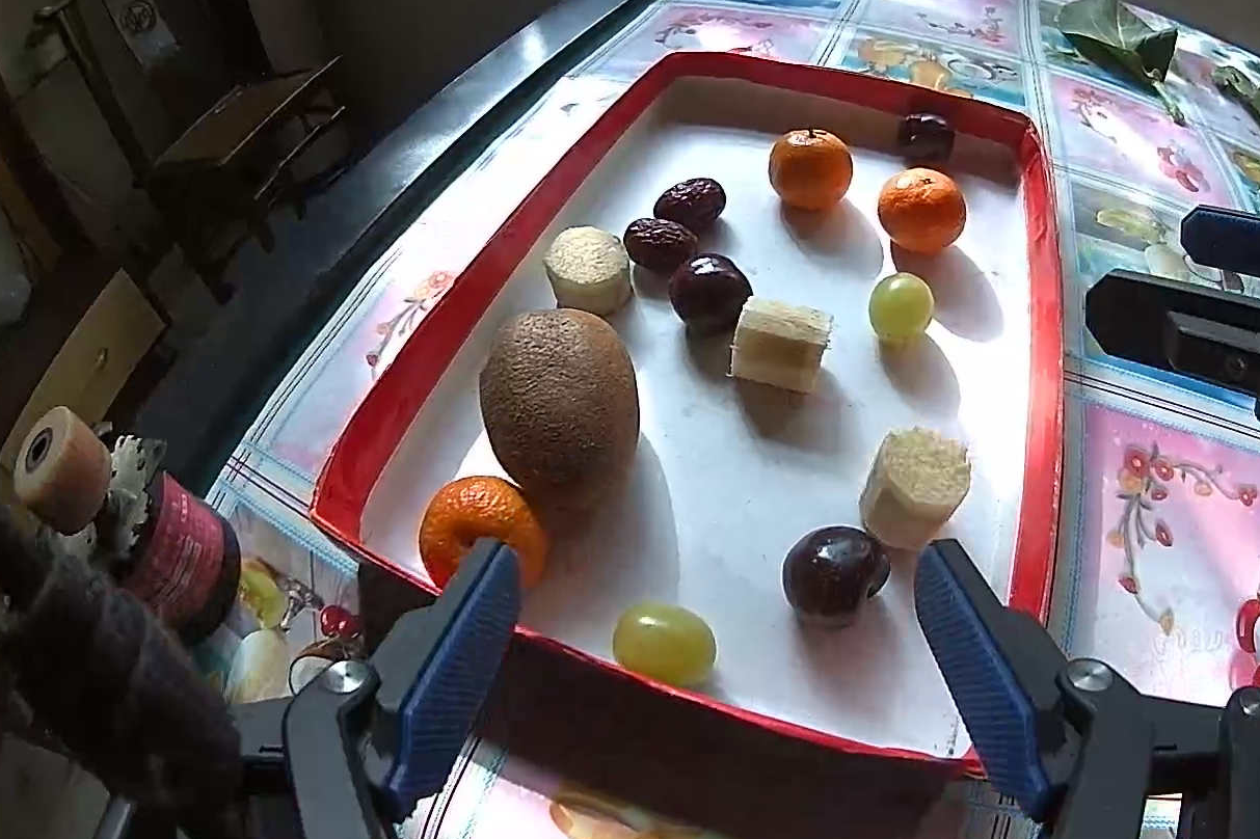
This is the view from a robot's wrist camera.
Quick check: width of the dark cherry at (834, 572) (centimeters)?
2.8 centimeters
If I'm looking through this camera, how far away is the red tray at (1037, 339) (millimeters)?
209 millimeters
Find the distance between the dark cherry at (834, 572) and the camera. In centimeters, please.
15.3 centimeters
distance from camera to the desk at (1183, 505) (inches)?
7.2 inches
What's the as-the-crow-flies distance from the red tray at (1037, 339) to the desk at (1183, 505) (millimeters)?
85 millimeters
